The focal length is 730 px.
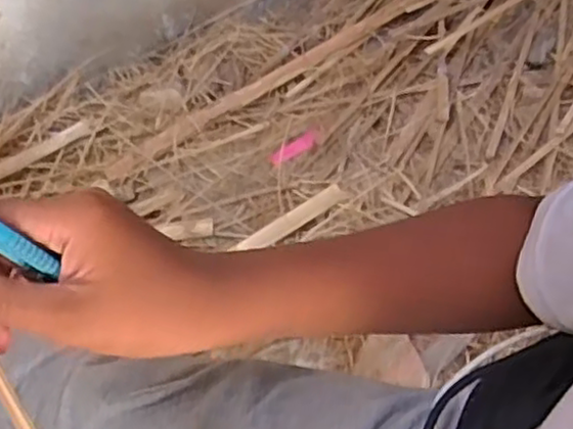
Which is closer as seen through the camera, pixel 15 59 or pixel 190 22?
pixel 15 59

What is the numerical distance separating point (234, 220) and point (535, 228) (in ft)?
2.079

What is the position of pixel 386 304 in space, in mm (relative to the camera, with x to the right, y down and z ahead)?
(57, 52, 412)

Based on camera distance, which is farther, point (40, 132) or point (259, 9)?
point (259, 9)

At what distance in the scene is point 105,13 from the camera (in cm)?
110.6

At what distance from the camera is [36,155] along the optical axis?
1.094 metres

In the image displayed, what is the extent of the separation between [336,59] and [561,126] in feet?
1.206

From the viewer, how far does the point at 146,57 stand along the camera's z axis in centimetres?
119.1

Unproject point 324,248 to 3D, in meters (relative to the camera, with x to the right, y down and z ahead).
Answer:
(0.022, 0.019, 0.407)

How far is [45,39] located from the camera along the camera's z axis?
1082 millimetres

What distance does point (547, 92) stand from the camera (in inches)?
42.65

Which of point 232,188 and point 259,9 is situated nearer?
point 232,188

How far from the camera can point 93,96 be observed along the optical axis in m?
1.138

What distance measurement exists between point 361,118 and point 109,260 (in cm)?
77.6

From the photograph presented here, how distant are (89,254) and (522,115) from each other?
86.0 cm

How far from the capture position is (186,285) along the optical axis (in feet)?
1.152

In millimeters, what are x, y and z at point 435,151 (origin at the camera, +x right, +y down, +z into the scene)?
(211, -89, 1025)

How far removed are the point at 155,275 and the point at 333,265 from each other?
0.099m

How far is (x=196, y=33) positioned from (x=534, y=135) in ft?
1.851

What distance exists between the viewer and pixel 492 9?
1.158m

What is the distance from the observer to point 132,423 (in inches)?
22.79
